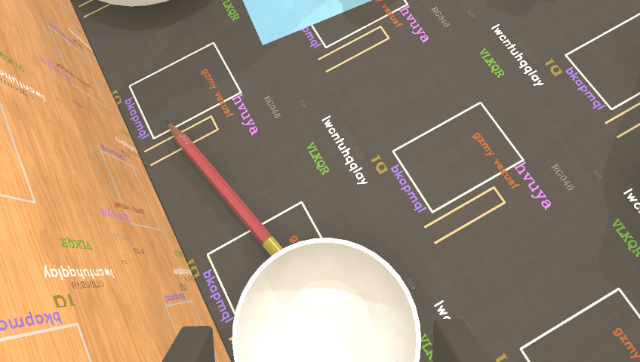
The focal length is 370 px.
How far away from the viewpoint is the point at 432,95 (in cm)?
30.5

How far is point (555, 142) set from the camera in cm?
28.9

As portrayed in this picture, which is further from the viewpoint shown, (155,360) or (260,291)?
(155,360)

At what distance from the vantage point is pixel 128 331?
44.6 cm

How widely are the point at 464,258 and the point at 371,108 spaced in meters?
0.139

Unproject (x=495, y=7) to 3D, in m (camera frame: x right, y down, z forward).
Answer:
(0.154, -0.153, 0.321)

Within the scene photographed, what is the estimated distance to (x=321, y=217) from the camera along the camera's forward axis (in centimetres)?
28.6

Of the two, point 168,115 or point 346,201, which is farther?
point 168,115

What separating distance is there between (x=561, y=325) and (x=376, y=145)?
0.186 meters

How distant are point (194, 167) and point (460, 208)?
0.710 feet

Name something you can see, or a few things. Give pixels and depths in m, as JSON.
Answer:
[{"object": "bowl", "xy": [326, 308], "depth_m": 0.266}, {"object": "pencil", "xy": [226, 191], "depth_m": 0.286}]

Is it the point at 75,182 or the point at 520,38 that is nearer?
the point at 520,38

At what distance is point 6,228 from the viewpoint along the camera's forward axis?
1.159 feet

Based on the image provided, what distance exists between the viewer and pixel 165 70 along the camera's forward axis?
326mm

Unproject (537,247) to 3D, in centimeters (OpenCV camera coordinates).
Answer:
(16.2, 5.0, 27.1)

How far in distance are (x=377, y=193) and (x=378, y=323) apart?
0.096 metres

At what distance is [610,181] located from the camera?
280 millimetres

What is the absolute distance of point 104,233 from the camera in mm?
507
